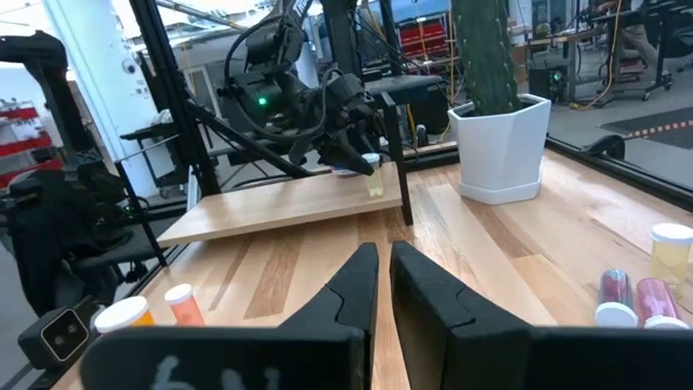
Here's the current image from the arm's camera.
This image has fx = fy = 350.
Along the gripper's pointing direction, the bottle at (x=614, y=314) lies ahead of the fingertips by 13.3 cm.
Per the wrist feed, pointing the jaws at the bottle at (x=614, y=314) needs a move down.
The lateral move that lines the hand up with the bottle at (x=614, y=314) is 20.4 cm to the right.
